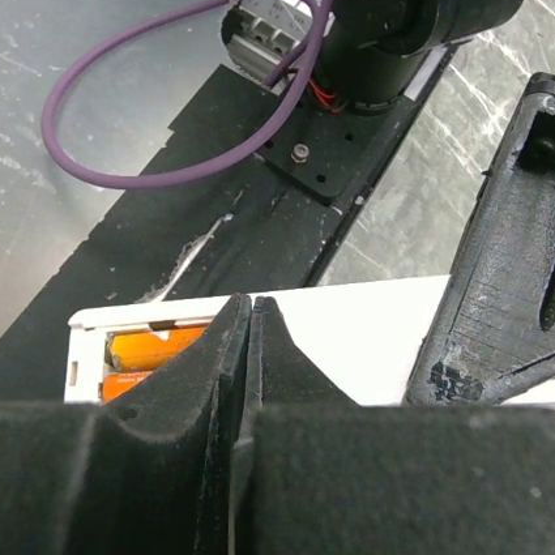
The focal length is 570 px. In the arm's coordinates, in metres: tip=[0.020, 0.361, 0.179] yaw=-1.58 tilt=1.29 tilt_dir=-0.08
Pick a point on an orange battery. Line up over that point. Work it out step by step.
Orange battery: pixel (140, 351)
Where the gripper would land: (191, 400)
Gap right in the image ≈ -0.027 m
Gap up in the image ≈ -0.008 m, after correcting for the viewing angle (in raw pixels, the point is above the landing spot)
Image right, in the arm's axes = (cos(yaw), sin(yaw)) = (cos(-1.58), sin(-1.58)) = (-0.009, -1.000)
Image up, in the arm's axes = (-sin(yaw), cos(yaw)) = (1.000, -0.009)
Move = gap right × image right + gap up × image up = -0.027 × (-0.009, -1.000) + (-0.008) × (1.000, -0.009) = (-0.008, 0.027) m
Target = tip + move = (0.020, 0.361) + (-0.008, 0.027) = (0.012, 0.388) m
Distance to move = √((-0.008)² + 0.027²) = 0.028 m
Already lined up (within 0.02 m)? 0.028 ≥ 0.02, so no
